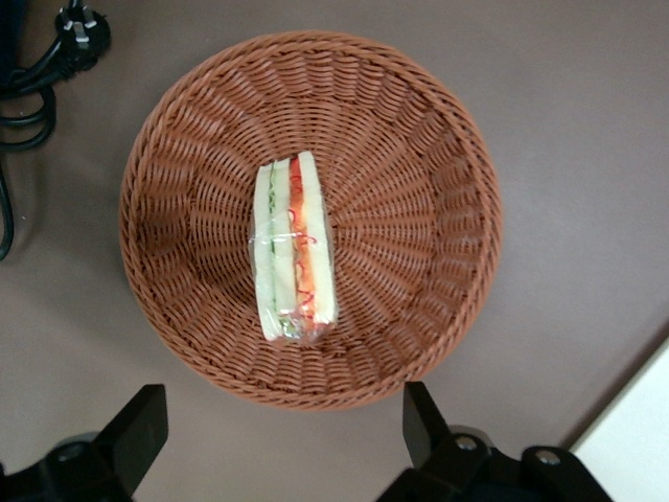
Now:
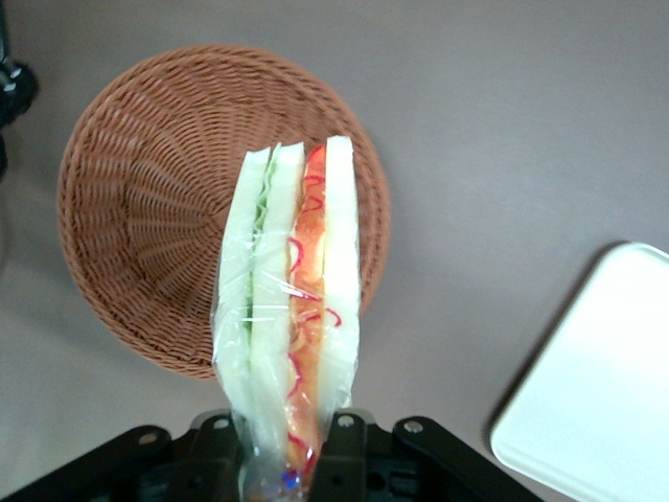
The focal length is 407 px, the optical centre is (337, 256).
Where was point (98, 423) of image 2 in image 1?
hidden
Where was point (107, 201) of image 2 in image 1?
[174, 187]
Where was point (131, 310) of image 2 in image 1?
[184, 314]
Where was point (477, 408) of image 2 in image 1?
hidden
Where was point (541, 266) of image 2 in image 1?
[622, 320]
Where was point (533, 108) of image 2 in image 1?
[645, 157]
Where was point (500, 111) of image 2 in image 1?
[611, 155]
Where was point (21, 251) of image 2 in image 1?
[54, 228]
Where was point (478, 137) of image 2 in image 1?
[584, 179]
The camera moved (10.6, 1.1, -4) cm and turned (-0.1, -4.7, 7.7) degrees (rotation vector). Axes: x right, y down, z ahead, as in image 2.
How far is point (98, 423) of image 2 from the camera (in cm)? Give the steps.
Same point in image 1: hidden, so can't triangulate
Depth ≈ 45.5 cm
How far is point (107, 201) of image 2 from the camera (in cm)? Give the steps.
Same point in image 1: (174, 187)
Lens distortion: small
Without the rotation = (174, 187) rotated by (0.1, 4.7, -7.7) degrees = (204, 208)
Shift in x = 204 − 107 = 97 px
Pixels from centre = 204 − 337 = -133 px
Depth = (focal length × move right − pixels from centre × move ahead) / shift = (407 × 10.6 − (-133) × (-4)) / 97 = (4314.2 − 532) / 97 = 3782.2 / 97 = 39.0 cm
